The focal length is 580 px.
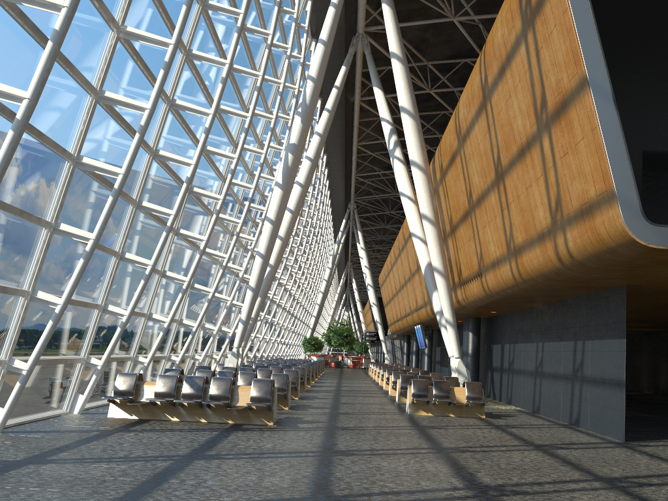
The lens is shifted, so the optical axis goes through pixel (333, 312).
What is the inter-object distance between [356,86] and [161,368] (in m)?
18.2

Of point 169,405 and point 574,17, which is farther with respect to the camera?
point 169,405

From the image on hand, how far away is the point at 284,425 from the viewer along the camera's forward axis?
37.0 feet

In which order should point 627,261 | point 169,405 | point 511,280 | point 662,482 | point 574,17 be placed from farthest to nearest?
point 511,280 > point 169,405 > point 627,261 > point 574,17 > point 662,482

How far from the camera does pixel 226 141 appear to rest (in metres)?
16.6

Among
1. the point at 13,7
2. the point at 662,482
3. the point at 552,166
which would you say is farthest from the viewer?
the point at 552,166

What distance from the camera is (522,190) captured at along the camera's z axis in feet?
36.1

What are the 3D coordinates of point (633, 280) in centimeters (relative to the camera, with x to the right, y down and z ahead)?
(554, -59, 1065)

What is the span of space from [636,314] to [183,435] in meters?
14.4

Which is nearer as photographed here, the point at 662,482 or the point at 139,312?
the point at 662,482

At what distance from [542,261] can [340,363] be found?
40650 mm

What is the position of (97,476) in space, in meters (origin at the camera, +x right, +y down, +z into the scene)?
(-2.60, 1.80, 6.32)

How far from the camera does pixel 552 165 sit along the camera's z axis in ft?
30.9

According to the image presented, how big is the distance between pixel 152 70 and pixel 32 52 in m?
3.61

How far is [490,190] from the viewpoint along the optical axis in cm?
1296

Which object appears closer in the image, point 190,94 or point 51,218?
point 51,218

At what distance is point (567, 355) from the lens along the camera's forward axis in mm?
14064

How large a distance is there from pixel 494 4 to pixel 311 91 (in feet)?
44.8

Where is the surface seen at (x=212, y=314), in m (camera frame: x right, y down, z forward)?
(-4.45, 0.07, 21.03)

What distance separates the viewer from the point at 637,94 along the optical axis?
45.2 feet

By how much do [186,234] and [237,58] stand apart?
507cm

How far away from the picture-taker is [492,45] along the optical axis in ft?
36.3

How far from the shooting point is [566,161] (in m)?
8.91
